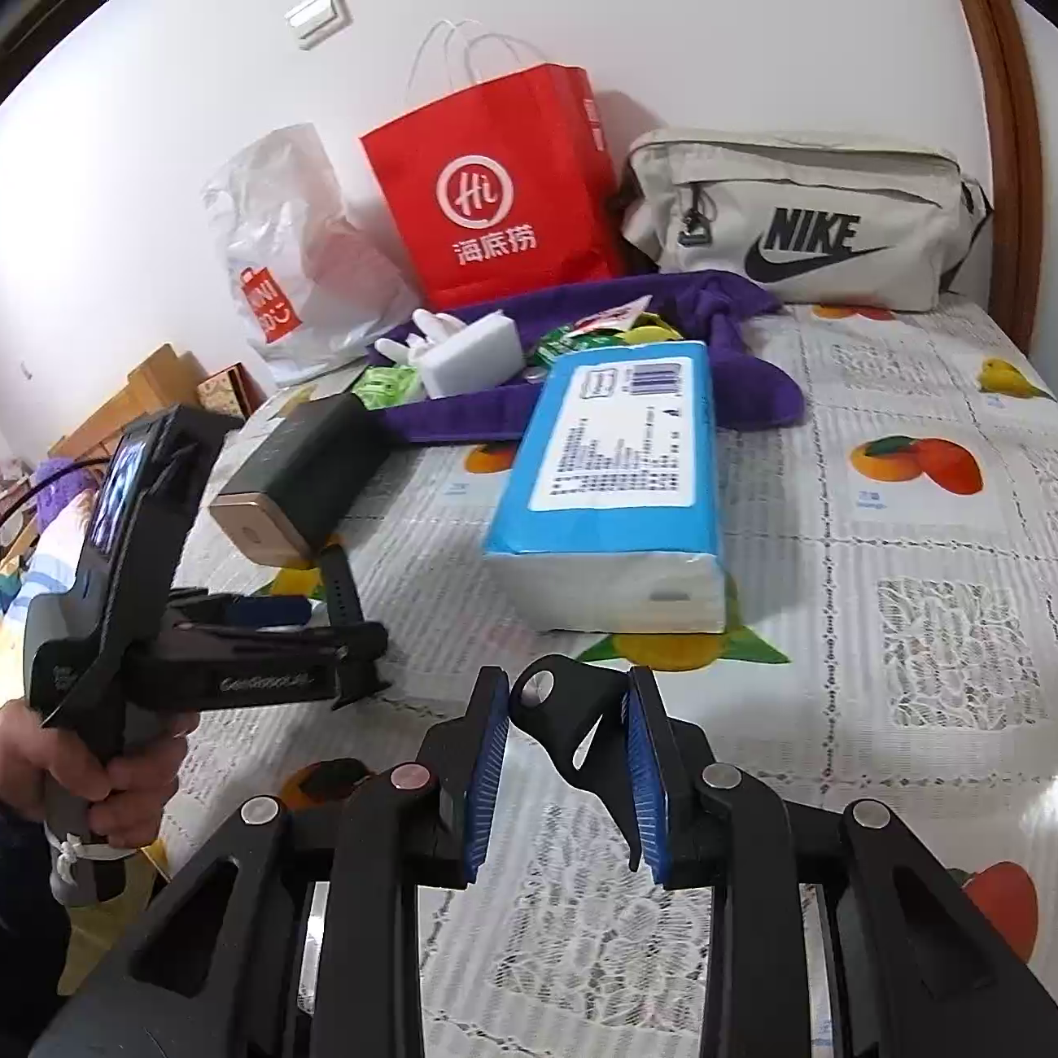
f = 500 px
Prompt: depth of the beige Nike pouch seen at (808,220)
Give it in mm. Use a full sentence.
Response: Along the camera's viewing axis, the beige Nike pouch seen at (808,220) is 333 mm out.

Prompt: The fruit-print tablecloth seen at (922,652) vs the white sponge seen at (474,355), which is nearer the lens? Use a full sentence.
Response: Between the fruit-print tablecloth seen at (922,652) and the white sponge seen at (474,355), the one closer to the camera is the fruit-print tablecloth.

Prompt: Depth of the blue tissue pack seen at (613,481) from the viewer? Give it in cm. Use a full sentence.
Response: The distance between the lens and the blue tissue pack seen at (613,481) is 19.5 cm.

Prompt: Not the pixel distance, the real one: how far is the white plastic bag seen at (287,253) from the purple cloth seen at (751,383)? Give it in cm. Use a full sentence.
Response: In the real scene, the white plastic bag seen at (287,253) and the purple cloth seen at (751,383) are separated by 50.2 cm, point to point.

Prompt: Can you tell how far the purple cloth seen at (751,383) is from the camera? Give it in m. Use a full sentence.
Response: The purple cloth seen at (751,383) is at a depth of 0.281 m.

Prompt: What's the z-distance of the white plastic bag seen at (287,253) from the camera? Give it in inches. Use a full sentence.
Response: Measured from the camera, the white plastic bag seen at (287,253) is 16.6 in away.

